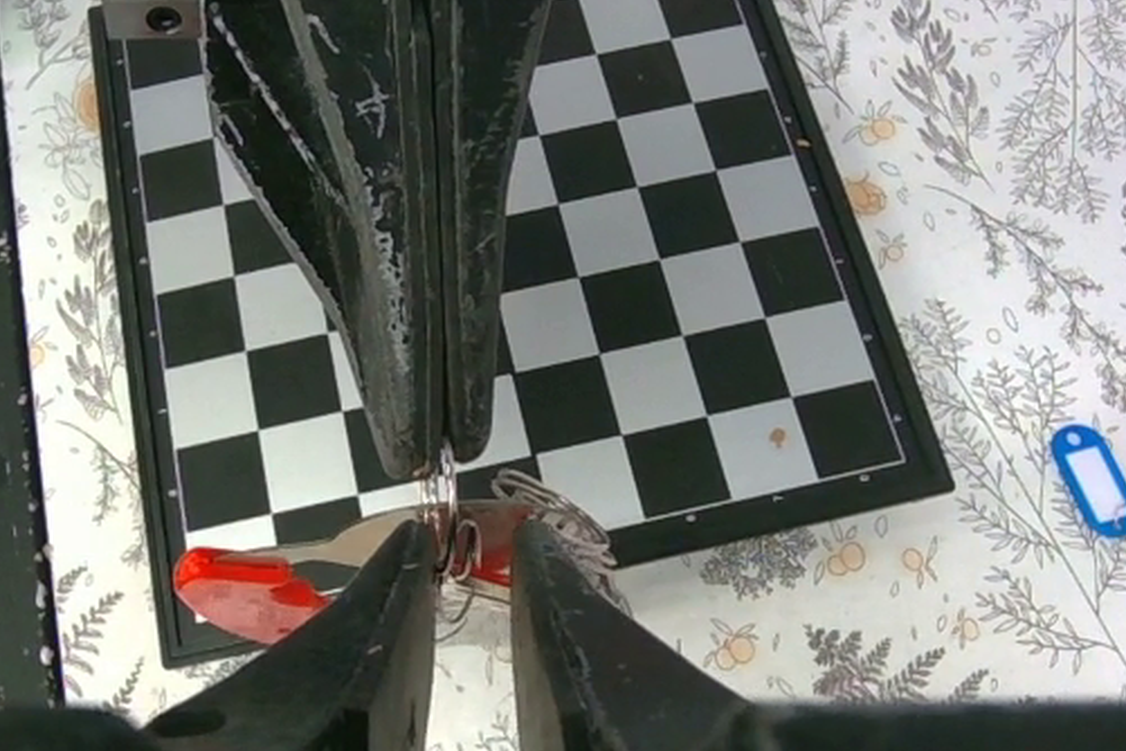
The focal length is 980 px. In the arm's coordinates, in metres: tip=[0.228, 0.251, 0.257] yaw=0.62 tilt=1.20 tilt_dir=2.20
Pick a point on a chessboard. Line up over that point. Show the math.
Chessboard: pixel (709, 408)
Spot straight below the gripper: (508, 665)
Error right in the picture ≈ 0.083 m
Error up in the picture ≈ 0.099 m
Picture right, in the arm's axes = (cos(yaw), sin(yaw)) = (cos(0.62), sin(0.62)) = (0.814, 0.581)
Picture up, in the arm's axes = (-sin(yaw), cos(yaw)) = (-0.581, 0.814)
Move = error right × picture right + error up × picture up = 0.083 × (0.814, 0.581) + 0.099 × (-0.581, 0.814) = (0.010, 0.129) m
Target = tip + move = (0.228, 0.251) + (0.010, 0.129) = (0.238, 0.380) m
Distance to move = √(0.010² + 0.129²) = 0.129 m
Lined up already (within 0.02 m)? 0.129 ≥ 0.02, so no
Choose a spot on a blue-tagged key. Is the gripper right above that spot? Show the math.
Blue-tagged key: pixel (1079, 448)
Spot straight below the gripper: (508, 665)
Error right in the picture ≈ 0.238 m
Error up in the picture ≈ 0.084 m
Picture right, in the arm's axes = (cos(yaw), sin(yaw)) = (cos(0.62), sin(0.62)) = (0.814, 0.581)
Picture up, in the arm's axes = (-sin(yaw), cos(yaw)) = (-0.581, 0.814)
Move = error right × picture right + error up × picture up = 0.238 × (0.814, 0.581) + 0.084 × (-0.581, 0.814) = (0.145, 0.207) m
Target = tip + move = (0.228, 0.251) + (0.145, 0.207) = (0.373, 0.458) m
Distance to move = √(0.145² + 0.207²) = 0.253 m
Lined up (within 0.02 m)? 0.253 ≥ 0.02, so no
